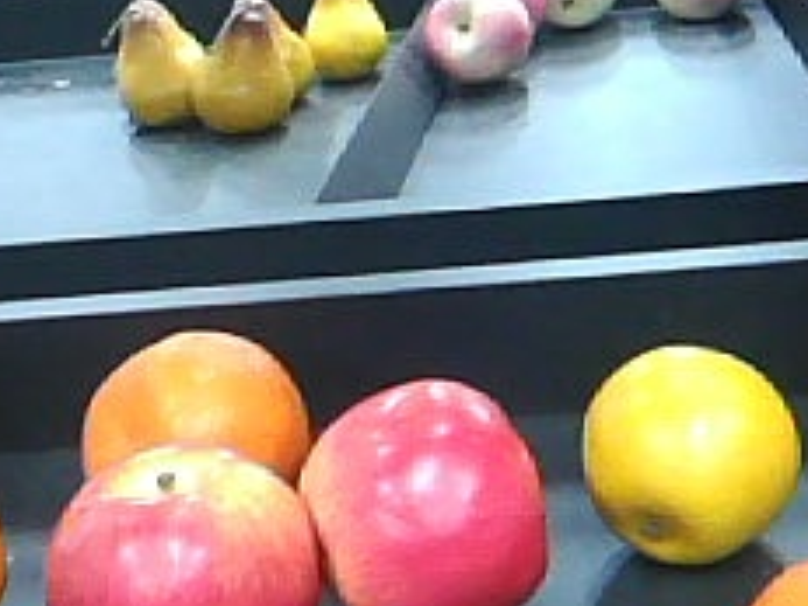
**To bring the outermost apple into the middle of the view after focusing on the lemon, should I tell the operator to pan right or left?**
Left.

**If you widened the canvas to add room next to the outermost apple on the side away from the lemon, which edge would you extend, right or left?**
Left.

**Ranking the objects by how close they appear to the image's bottom edge, closest first, does the outermost apple rank above the lemon?**
Yes.

